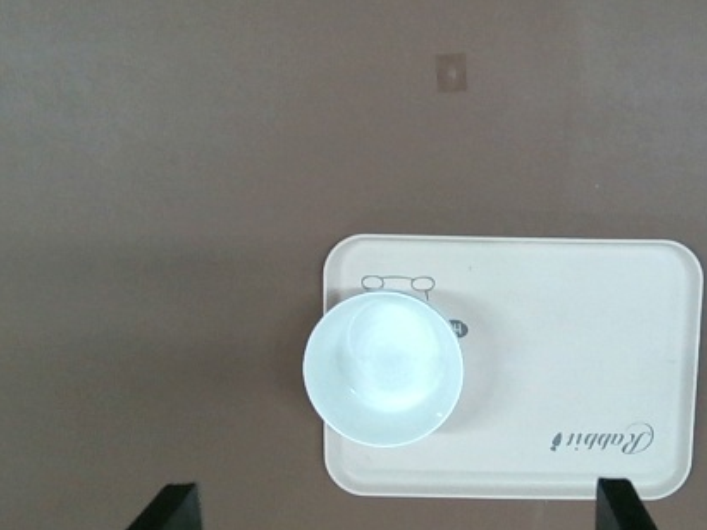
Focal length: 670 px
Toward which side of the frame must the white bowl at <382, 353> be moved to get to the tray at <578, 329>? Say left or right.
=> Right.
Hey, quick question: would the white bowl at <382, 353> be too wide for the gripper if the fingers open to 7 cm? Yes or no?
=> Yes.
